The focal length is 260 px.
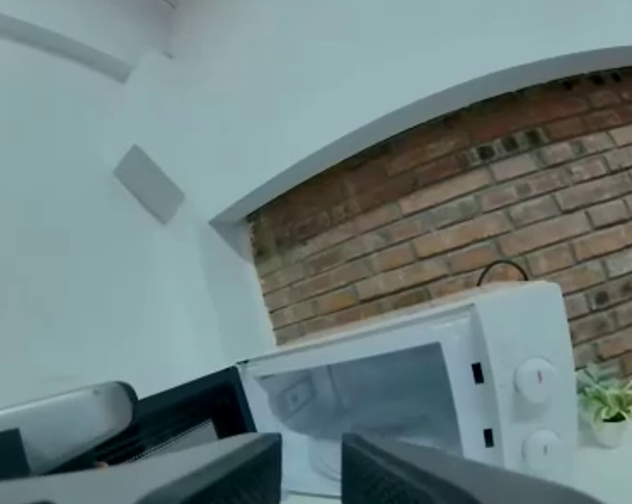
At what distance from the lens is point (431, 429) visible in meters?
0.346

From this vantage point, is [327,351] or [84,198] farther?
[84,198]

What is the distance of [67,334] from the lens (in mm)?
409

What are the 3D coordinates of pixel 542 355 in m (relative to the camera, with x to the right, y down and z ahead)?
(0.202, 0.080, 0.172)

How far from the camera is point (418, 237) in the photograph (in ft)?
2.023

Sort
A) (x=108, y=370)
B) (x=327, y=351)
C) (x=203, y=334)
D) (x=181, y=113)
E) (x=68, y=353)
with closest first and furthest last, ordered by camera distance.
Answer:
(x=327, y=351), (x=68, y=353), (x=108, y=370), (x=203, y=334), (x=181, y=113)

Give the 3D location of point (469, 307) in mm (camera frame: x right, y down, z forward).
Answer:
(156, 51, 236)

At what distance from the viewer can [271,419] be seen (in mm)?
348

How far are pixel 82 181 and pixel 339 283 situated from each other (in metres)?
0.792

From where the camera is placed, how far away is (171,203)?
0.731 metres

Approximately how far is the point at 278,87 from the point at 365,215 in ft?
1.388

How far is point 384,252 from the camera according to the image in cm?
64.9

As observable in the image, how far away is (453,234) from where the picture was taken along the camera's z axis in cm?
57.8

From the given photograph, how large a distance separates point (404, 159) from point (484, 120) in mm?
230

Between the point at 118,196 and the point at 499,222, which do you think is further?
the point at 118,196

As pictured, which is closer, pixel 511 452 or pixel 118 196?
pixel 511 452

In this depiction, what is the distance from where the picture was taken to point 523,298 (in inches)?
7.50

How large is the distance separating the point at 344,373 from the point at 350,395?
57 millimetres

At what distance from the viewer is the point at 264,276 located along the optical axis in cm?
81.1

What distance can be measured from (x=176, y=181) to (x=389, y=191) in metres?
0.601

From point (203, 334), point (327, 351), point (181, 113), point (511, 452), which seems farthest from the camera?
point (181, 113)

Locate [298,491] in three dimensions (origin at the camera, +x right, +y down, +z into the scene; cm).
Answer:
(-2.5, 37.0, 29.2)

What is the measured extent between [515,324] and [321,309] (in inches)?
21.67
